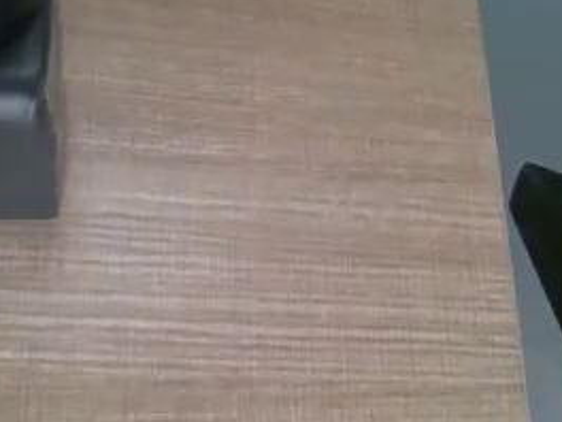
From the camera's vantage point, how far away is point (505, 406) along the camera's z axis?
11.02 inches

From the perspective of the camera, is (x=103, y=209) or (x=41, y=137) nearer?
(x=41, y=137)

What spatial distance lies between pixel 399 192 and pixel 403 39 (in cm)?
7.4

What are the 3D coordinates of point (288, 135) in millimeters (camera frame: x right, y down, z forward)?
(2, -31, 290)

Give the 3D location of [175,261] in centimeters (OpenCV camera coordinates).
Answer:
(-4.1, 1.9, 25.9)

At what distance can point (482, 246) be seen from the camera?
0.983 feet

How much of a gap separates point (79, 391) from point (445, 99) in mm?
198

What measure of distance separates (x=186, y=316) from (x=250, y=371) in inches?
1.21

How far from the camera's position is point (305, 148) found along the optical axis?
291 mm

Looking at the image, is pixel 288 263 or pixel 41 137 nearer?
pixel 41 137

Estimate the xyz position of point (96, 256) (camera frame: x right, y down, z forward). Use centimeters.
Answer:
(-6.9, 1.7, 25.1)

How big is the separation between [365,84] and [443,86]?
37 mm

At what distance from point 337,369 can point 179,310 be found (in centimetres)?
6.3

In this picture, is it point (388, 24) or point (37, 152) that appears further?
point (388, 24)

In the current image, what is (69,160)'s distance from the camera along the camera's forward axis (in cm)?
25.9

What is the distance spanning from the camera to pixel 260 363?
25.6 cm

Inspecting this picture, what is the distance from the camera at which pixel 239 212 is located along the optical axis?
27.3 cm

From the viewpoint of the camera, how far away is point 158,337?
24.8cm

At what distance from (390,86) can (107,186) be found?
0.132 m

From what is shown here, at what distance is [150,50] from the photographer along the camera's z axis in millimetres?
284

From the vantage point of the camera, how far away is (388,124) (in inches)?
12.06
